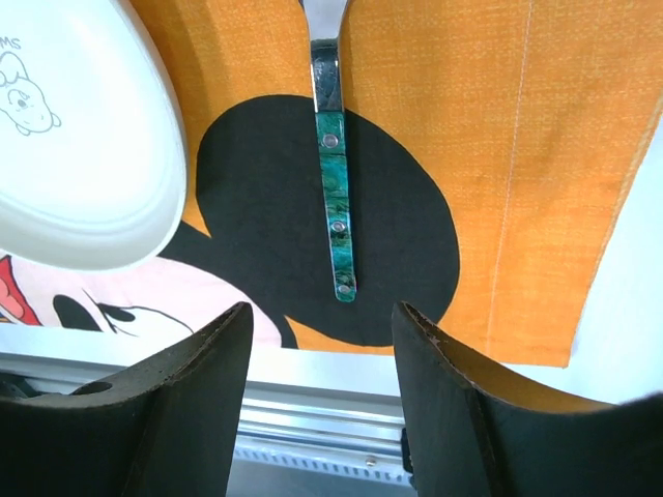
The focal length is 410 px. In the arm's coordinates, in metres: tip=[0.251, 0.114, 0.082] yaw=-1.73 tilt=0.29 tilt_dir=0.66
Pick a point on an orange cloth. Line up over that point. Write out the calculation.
Orange cloth: at (523, 103)
Spot straight below the gripper: (350, 215)
Gap right in the picture ≈ 0.063 m
Gap up in the picture ≈ 0.059 m
Picture right, in the arm's axes = (cos(yaw), sin(yaw)) = (cos(-1.73), sin(-1.73)) = (-0.159, -0.987)
Picture up, in the arm's axes = (-sin(yaw), cos(yaw)) = (0.987, -0.159)
Move = gap right × picture right + gap up × picture up = 0.063 × (-0.159, -0.987) + 0.059 × (0.987, -0.159) = (0.048, -0.072) m
New position = tip + move = (0.251, 0.114) + (0.048, -0.072) = (0.299, 0.042) m
Distance to move = √(0.048² + (-0.072)²) = 0.087 m
Lined up before moving (within 0.02 m)? 0.087 ≥ 0.02, so no
